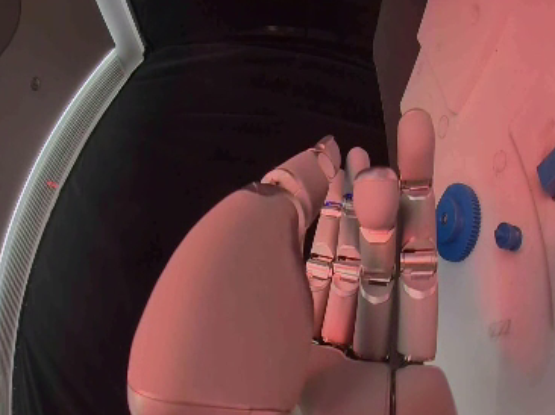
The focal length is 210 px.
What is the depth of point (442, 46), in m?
0.162
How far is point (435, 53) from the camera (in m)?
0.178
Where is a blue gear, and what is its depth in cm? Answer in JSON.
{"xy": [458, 209], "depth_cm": 14.0}
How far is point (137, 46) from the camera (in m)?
1.210
